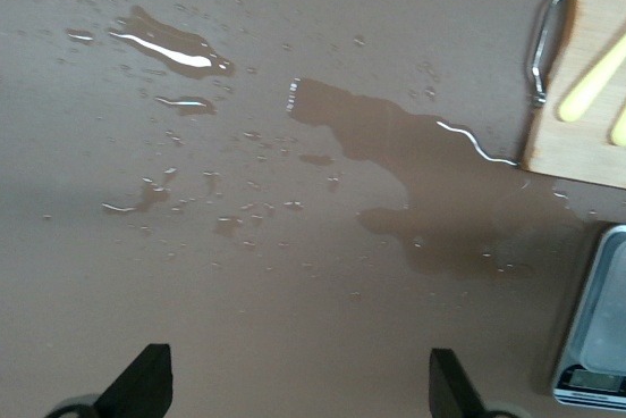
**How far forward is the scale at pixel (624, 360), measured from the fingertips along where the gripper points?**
10.5 in from the fingertips.

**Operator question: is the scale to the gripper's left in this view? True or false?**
false

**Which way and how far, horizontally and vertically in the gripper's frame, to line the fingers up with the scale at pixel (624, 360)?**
Move 12.1 in right and 4.6 in down.

